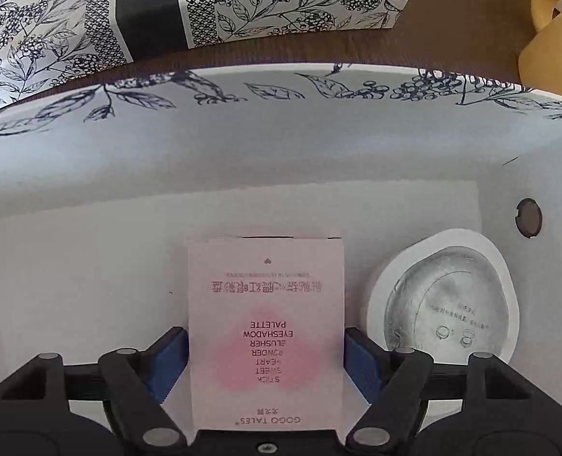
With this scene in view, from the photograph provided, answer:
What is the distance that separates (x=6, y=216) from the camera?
147mm

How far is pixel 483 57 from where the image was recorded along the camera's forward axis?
0.639 ft

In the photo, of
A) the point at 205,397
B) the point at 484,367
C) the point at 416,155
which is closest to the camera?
the point at 484,367

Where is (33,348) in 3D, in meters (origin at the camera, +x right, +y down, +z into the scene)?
(-0.123, 0.059, 0.140)

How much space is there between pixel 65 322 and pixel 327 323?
12.1 centimetres

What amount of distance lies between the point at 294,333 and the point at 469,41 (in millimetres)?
218

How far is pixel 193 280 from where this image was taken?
12.9 cm

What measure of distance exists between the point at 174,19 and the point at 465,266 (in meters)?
0.177

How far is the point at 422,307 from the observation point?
0.451ft

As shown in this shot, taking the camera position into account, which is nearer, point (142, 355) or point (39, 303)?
point (142, 355)

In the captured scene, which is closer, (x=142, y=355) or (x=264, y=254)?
(x=142, y=355)

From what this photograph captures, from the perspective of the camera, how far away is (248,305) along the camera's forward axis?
129mm

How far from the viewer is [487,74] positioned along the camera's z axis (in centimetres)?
19.3

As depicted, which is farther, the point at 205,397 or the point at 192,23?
the point at 192,23

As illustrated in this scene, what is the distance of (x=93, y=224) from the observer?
152 mm

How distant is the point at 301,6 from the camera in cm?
16.0

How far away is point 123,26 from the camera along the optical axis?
142 millimetres

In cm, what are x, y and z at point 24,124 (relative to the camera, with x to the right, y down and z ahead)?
(-6.5, -2.8, 7.2)

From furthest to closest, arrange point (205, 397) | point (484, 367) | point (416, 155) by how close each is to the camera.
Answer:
point (416, 155), point (205, 397), point (484, 367)

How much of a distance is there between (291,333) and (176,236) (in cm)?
6.7

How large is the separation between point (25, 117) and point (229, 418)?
12.0 centimetres

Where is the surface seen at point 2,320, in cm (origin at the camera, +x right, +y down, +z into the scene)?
(-14.4, 4.6, 14.0)

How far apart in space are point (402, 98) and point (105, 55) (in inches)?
6.06
